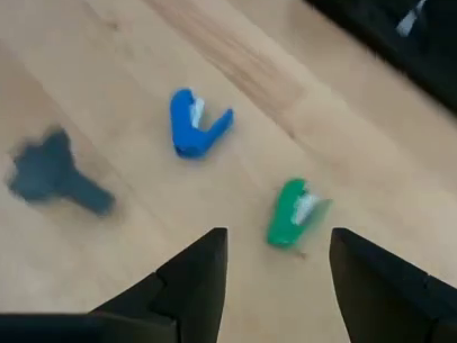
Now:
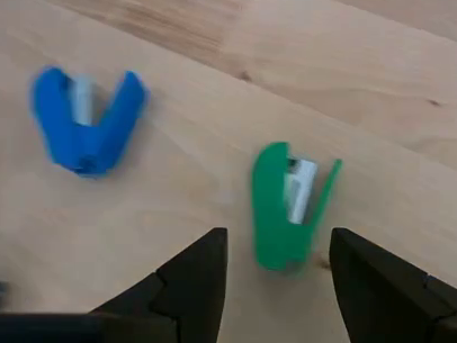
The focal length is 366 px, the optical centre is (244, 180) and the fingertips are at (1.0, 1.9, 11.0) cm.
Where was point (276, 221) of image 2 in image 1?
[285, 220]
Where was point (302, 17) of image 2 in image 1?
[334, 113]
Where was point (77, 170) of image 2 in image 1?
[181, 152]
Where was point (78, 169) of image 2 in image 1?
[183, 152]
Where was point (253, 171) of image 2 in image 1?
[281, 190]
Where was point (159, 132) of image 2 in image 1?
[231, 149]
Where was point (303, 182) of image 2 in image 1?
[308, 204]
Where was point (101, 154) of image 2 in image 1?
[201, 149]
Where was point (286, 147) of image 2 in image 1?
[303, 183]
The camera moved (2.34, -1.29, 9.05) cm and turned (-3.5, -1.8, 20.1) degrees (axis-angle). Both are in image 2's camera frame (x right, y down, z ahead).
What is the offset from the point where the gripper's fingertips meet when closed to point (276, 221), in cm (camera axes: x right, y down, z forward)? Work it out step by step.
Match in image 1: (285, 220)
Lens distortion: small
Corrected for the turn = (285, 220) rotated by (3.5, 1.8, -20.1) degrees = (304, 180)
Parallax in y = 180 − 221 = -41 px
Pixels from centre = 180 − 180 = 0 px
Depth = (focal length × move down − pixels from centre × move ahead) / parallax = (366 × (-1.29) − 0 × 9.05) / (-41) = (-472.14 − 0) / (-41) = -472.14 / (-41) = 11.5 cm
Right of the camera = (x − centre x) × depth / focal length = (276 − 244) × 11.5 / 366 = 1.0 cm
Down from the camera = (y − centre y) × depth / focal length = (221 − 180) × 11.5 / 366 = 1.3 cm
From the fingertips = (right, down, depth) − fingertips = (1.0, 1.3, 11.5) − (1.0, 1.9, 11.0) = (0.0, -0.6, 0.5) cm
Is that point where the fingertips would close? maybe
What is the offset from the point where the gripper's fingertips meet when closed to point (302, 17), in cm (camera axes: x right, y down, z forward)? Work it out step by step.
Match in image 1: (334, 113)
Lens distortion: small
Corrected for the turn = (334, 113) rotated by (3.5, 1.8, -20.1) degrees = (314, 60)
Parallax in y = 60 − 17 = 43 px
Pixels from centre = 60 − 180 = -120 px
Depth = (focal length × move down − pixels from centre × move ahead) / parallax = (366 × (-1.29) − (-120) × 9.05) / 43 = (-472.14 − (-1086)) / 43 = 613.86 / 43 = 14.3 cm
Right of the camera = (x − centre x) × depth / focal length = (302 − 244) × 14.3 / 366 = 2.3 cm
Down from the camera = (y − centre y) × depth / focal length = (17 − 180) × 14.3 / 366 = -6.4 cm
From the fingertips = (right, down, depth) − fingertips = (2.3, -6.4, 14.3) − (1.0, 1.9, 11.0) = (1.3, -8.3, 3.3) cm
Is that point where the fingertips would close? no
